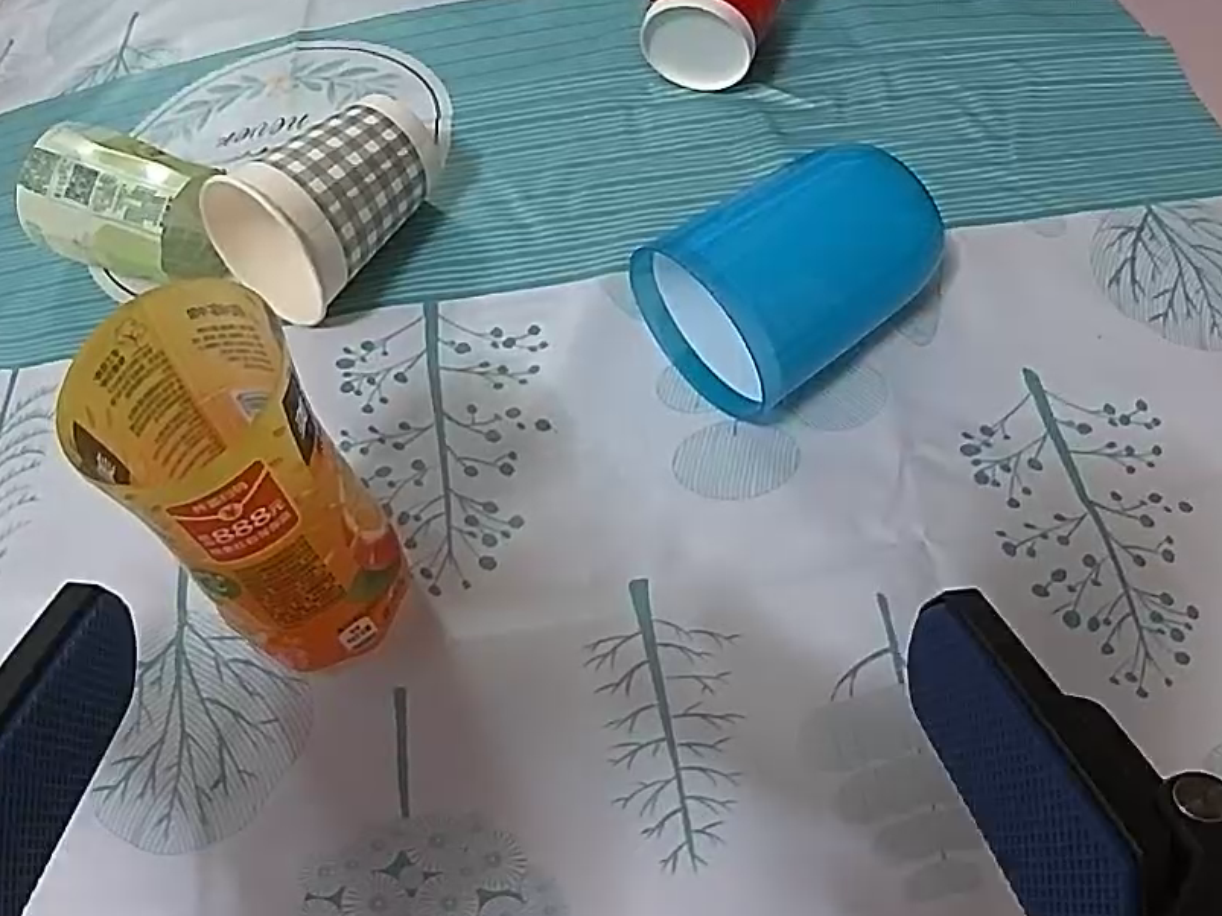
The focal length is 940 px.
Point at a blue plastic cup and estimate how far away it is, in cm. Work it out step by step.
Pixel: (787, 276)
Endpoints: (748, 188), (844, 359)
Span in pixels = √((844 − 748)² + (359 − 188)²) = 196 px
Physical span ≈ 6.8 cm
Depth = focal length × physical span ÷ span in pixels = 940 × 6.8 ÷ 196 = 32.6 cm
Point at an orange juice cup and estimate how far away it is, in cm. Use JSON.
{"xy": [239, 473], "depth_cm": 21.1}
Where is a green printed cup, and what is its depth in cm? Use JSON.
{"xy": [111, 200], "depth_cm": 38.5}
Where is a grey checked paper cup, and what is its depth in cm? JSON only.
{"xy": [329, 200], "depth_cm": 35.9}
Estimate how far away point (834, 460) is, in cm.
31.6
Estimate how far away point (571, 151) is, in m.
0.434
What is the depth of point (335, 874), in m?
0.256
